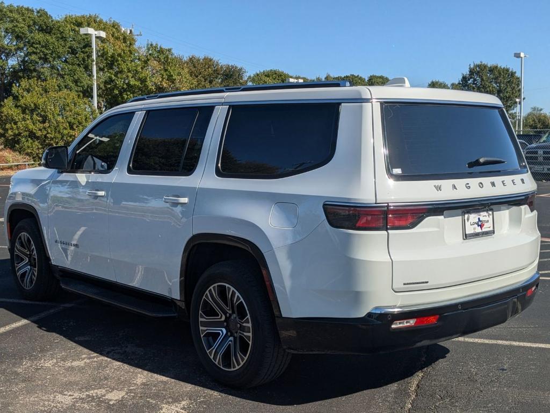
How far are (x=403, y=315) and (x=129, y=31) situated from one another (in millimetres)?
61297

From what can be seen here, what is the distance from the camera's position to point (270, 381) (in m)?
4.10

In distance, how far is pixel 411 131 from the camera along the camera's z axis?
3.59 m

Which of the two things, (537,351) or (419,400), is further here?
(537,351)

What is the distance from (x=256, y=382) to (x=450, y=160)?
190 centimetres

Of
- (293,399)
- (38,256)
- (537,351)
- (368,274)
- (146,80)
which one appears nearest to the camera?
(368,274)

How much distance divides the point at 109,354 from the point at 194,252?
1244 millimetres

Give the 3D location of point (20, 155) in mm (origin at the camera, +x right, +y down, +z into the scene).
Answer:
(-16190, -3231, 37750)

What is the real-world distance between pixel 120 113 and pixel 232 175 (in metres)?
1.76

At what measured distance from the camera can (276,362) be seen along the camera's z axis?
3814mm

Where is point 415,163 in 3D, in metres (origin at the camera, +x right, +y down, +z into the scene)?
(0.84, -0.26, 3.51)

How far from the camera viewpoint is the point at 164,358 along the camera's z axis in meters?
4.68

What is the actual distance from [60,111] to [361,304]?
36.4 meters

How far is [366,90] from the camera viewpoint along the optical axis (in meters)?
3.53

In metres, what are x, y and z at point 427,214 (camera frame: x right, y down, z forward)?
(0.88, 0.04, 3.40)

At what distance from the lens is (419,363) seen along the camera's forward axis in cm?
449

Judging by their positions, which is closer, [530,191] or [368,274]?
[368,274]

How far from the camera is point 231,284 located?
3.93m

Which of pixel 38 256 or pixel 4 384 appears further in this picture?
pixel 38 256

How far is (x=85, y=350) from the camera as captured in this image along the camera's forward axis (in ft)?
15.9

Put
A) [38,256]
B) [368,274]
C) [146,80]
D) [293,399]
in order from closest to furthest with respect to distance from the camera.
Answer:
[368,274], [293,399], [38,256], [146,80]

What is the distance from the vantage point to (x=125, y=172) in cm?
491

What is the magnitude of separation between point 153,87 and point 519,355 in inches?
1091
